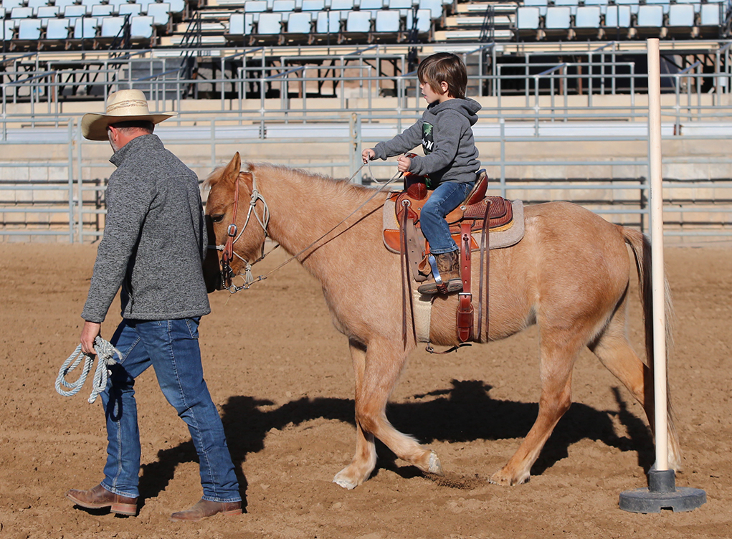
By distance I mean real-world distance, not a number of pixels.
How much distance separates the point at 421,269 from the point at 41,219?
1208cm

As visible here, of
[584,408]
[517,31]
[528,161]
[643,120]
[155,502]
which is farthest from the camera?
[517,31]

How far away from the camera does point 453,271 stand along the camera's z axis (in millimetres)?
3844

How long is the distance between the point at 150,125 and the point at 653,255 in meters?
2.58

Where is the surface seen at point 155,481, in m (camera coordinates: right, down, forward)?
(-1.17, 1.18, 3.99)

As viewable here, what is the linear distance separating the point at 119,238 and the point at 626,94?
16.6 metres

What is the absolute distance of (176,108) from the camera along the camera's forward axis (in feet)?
52.1

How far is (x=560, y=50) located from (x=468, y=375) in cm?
1490

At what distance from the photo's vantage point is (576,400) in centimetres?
543

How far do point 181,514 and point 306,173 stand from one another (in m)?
1.99

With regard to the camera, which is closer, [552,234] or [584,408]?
[552,234]

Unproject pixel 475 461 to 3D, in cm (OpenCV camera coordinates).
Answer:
(66, 116, 431)

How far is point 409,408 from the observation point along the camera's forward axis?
532cm

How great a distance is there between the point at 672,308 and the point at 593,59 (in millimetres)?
16687

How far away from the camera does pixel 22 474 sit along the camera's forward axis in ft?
13.1

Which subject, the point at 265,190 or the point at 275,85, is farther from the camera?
the point at 275,85

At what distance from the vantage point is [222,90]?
1579 cm

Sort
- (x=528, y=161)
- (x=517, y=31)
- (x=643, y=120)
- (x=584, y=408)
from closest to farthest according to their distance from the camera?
1. (x=584, y=408)
2. (x=528, y=161)
3. (x=643, y=120)
4. (x=517, y=31)

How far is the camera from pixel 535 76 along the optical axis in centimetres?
1438

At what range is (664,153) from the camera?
1347 cm

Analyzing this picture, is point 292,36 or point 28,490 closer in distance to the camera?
point 28,490

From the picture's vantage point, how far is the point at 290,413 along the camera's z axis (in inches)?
203

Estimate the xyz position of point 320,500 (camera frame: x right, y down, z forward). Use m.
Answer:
(-0.24, 1.21, 3.73)
